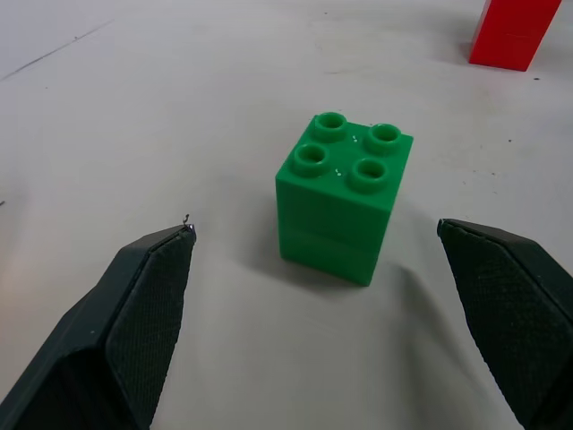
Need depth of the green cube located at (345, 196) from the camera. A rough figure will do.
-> 4 inches.
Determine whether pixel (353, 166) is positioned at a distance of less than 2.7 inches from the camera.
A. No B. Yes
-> A.
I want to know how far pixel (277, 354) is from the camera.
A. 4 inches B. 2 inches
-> A.
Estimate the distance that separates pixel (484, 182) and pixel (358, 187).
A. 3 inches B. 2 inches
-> A.
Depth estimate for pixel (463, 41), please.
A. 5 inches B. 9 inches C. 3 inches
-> B.
